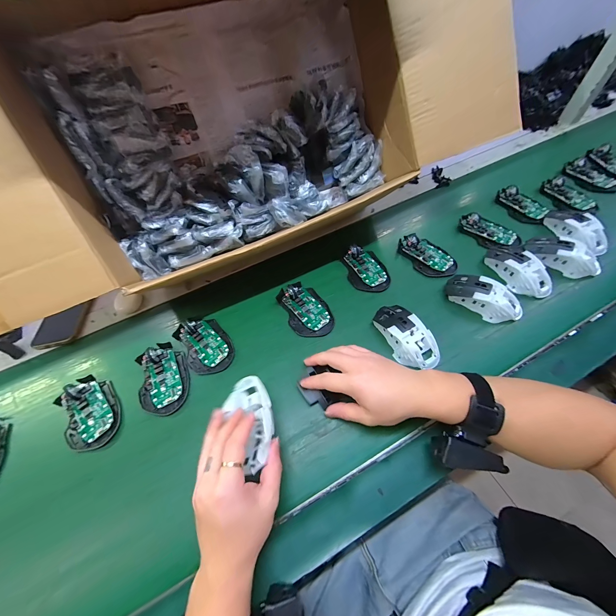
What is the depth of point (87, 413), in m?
0.366
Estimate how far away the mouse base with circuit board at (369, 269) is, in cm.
49.2
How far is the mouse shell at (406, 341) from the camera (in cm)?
40.3
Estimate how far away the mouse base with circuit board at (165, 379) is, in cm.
40.0
